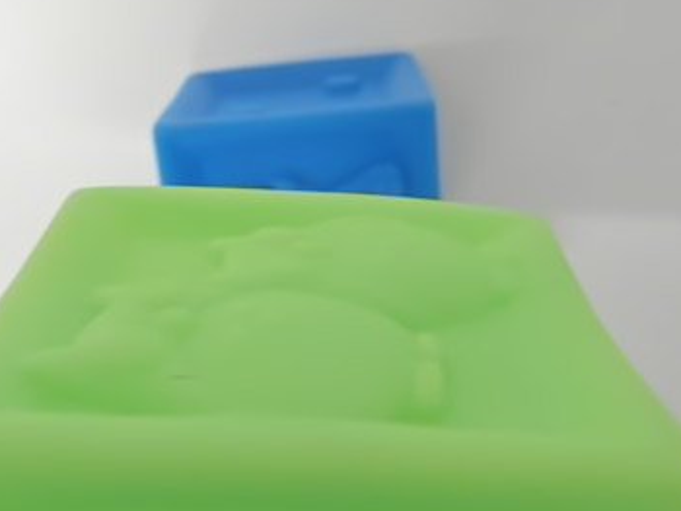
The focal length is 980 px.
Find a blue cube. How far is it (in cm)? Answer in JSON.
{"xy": [325, 125], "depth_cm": 18.9}
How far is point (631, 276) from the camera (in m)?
0.249
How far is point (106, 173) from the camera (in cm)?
24.3
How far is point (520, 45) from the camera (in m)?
0.233
